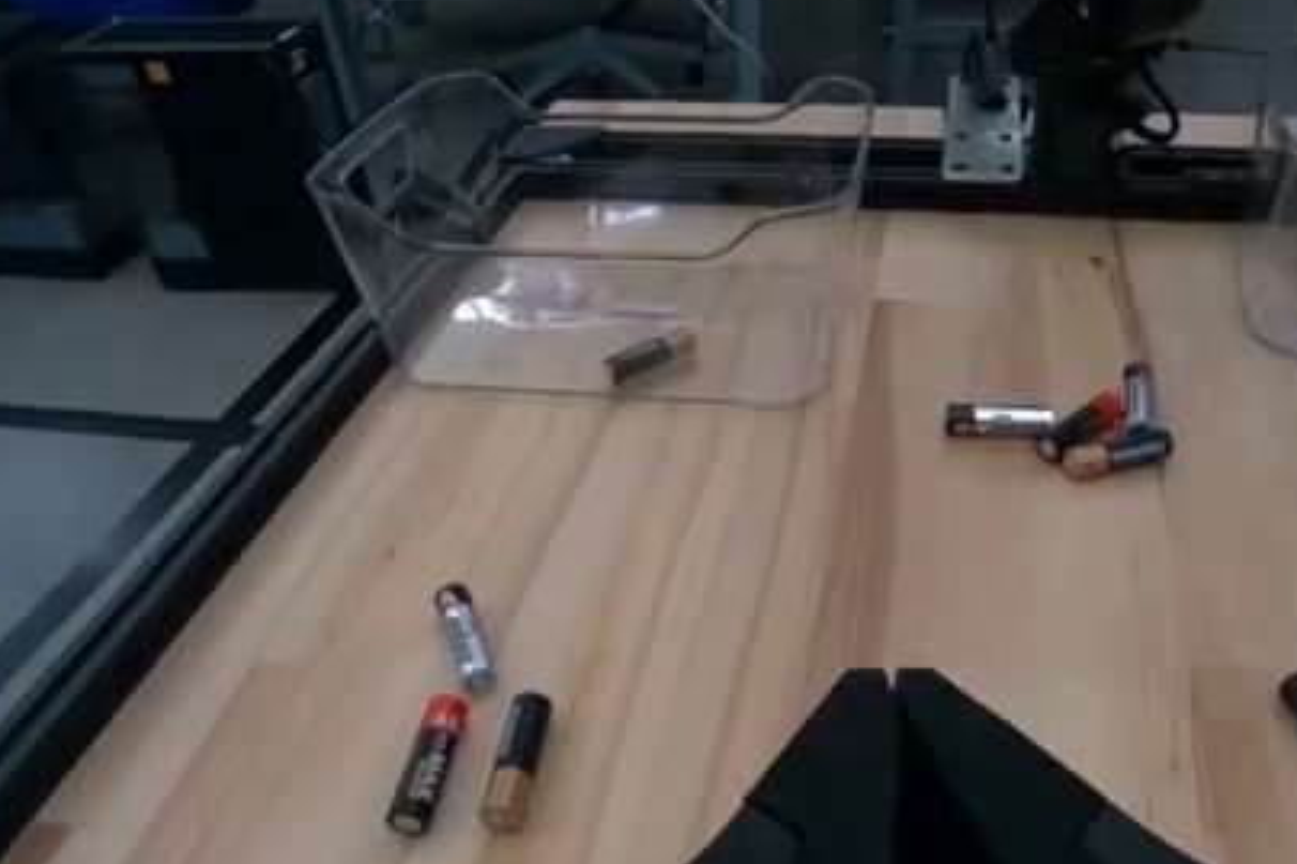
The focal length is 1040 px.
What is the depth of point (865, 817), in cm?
7.1
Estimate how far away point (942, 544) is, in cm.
42.8
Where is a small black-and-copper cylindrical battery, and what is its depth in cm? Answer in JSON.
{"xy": [512, 782], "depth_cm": 33.3}
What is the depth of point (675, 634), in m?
0.40
